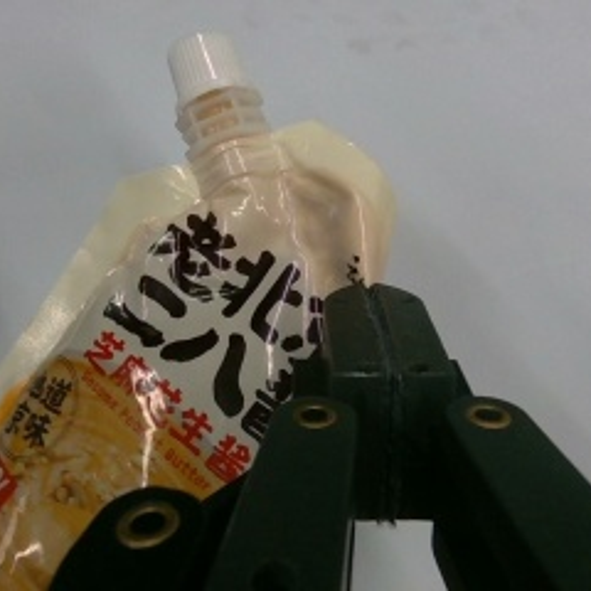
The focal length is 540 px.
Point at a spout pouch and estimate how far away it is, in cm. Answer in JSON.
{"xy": [171, 370], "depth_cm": 9.6}
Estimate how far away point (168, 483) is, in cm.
9.0
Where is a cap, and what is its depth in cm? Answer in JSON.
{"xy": [208, 57], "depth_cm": 10.5}
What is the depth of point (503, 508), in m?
0.055
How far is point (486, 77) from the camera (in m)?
0.252
